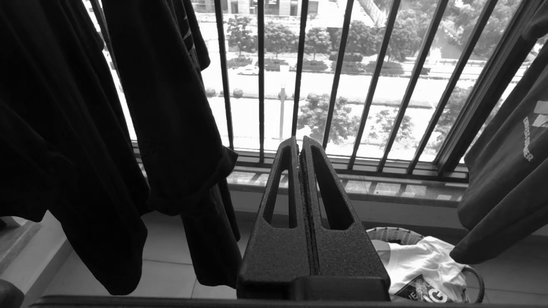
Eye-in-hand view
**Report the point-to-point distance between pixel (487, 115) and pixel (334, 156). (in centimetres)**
57.2 cm

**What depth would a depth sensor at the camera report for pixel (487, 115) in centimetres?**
98.4 cm

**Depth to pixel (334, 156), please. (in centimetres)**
121.4 cm

